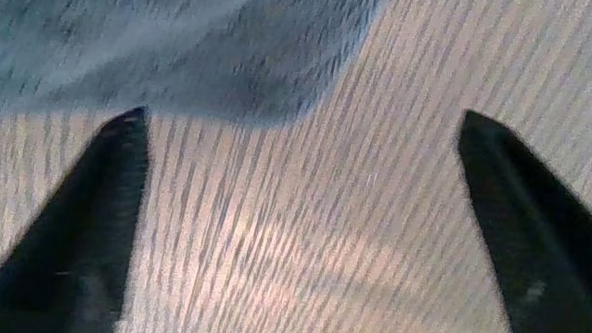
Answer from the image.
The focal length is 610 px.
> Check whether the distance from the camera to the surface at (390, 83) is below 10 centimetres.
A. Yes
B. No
B
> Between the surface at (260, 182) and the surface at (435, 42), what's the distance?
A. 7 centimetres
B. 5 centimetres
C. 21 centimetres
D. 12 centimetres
A
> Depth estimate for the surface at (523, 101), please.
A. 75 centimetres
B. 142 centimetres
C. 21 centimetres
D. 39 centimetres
C
